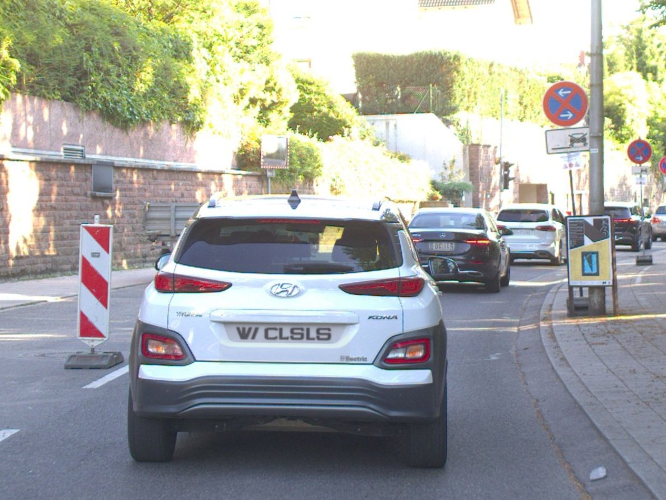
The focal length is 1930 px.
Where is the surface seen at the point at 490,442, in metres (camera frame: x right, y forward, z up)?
(1.04, 12.77, -1.26)

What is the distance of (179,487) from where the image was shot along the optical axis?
10458 mm

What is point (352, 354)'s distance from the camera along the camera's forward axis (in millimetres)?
10140

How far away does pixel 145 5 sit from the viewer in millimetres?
52038

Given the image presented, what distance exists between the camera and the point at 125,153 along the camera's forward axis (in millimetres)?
44001

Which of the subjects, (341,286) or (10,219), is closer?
(341,286)

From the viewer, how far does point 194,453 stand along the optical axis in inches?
419

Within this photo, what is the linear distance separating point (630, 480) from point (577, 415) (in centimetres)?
329

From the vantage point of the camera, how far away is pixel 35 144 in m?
37.9

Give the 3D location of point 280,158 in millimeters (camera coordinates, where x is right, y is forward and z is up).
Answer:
(-1469, 54003, 2543)

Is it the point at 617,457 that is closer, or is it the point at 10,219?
the point at 617,457

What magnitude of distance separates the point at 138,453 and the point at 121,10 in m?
35.0

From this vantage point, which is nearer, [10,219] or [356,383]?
[356,383]

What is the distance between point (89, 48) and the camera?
41.1 meters

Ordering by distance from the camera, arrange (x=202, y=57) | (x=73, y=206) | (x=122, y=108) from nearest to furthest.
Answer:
1. (x=73, y=206)
2. (x=122, y=108)
3. (x=202, y=57)

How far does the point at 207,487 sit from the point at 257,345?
0.96m

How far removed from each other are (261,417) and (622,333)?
39.4ft

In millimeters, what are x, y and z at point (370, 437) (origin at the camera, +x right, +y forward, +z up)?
(196, 10021, -967)

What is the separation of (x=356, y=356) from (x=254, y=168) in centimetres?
4458

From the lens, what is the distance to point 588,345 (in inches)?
792

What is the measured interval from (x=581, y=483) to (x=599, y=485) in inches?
10.1

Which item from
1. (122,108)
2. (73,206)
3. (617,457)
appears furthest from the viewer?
(122,108)

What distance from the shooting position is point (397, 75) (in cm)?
7822
